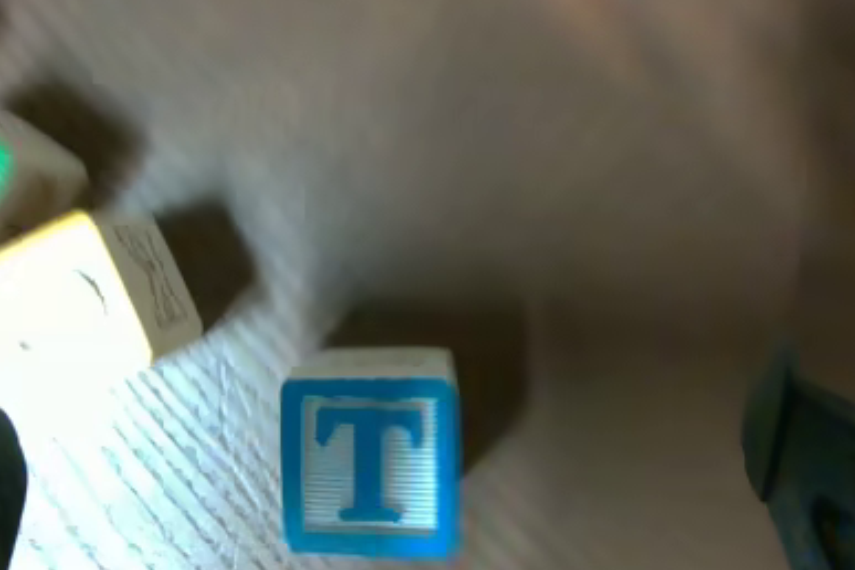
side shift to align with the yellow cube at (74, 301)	Left by 5.2 cm.
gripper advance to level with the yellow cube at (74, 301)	3.5 cm.
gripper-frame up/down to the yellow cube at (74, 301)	Up by 0.1 cm.
